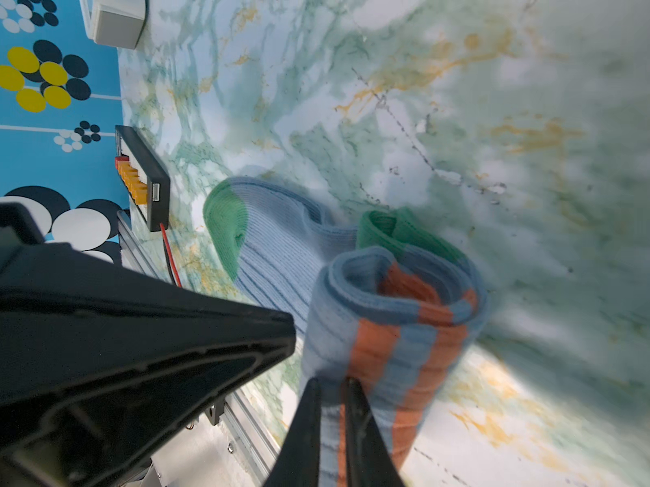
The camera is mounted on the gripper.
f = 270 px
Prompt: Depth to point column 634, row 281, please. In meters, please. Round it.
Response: 0.08

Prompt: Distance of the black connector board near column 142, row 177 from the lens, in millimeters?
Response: 320

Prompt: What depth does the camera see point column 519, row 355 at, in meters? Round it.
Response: 0.10

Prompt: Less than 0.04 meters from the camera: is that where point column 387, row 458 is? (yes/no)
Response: No

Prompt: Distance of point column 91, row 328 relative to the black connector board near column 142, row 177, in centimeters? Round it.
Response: 31

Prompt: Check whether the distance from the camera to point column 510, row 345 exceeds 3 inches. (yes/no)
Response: Yes

